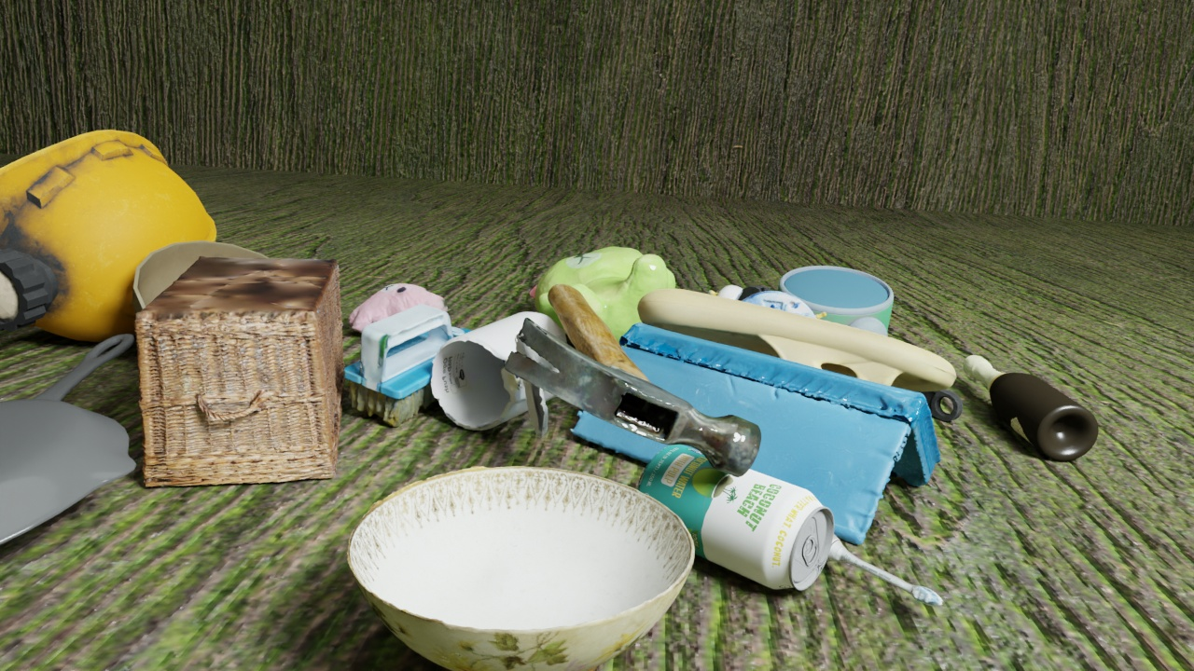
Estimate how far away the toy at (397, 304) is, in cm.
89.2
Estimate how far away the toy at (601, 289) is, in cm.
90.9
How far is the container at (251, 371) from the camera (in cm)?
60.4
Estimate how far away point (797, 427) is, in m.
0.563
